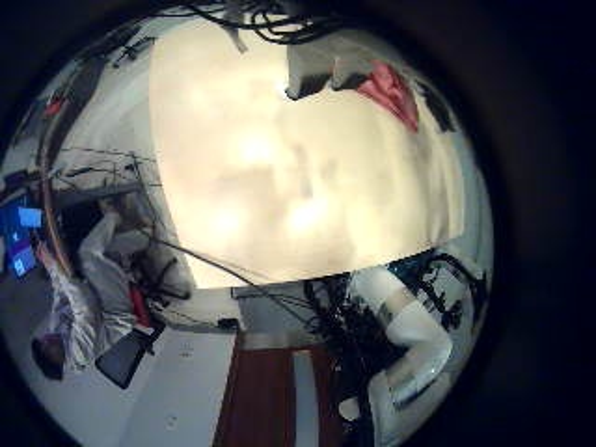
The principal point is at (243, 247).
The point at (248, 216) appears at a camera distance of 22.7 cm.
The camera is separated from the point at (148, 136) by 78.6 cm.
The point at (218, 300) is farther from the camera than the point at (336, 183) by 117.9 cm.
